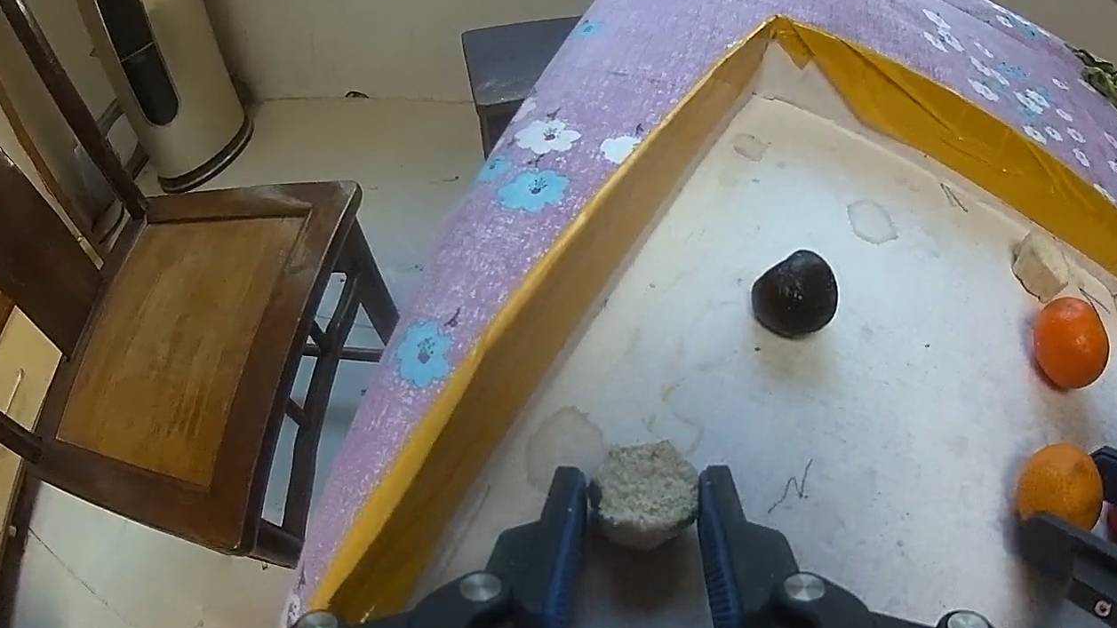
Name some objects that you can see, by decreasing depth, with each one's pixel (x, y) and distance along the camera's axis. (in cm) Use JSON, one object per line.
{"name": "dark stool", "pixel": [504, 63], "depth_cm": 72.4}
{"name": "beige chunk", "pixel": [1041, 266], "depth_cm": 18.3}
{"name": "black round object", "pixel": [796, 297], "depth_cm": 15.1}
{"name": "beige chunk", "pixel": [649, 492], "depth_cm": 11.4}

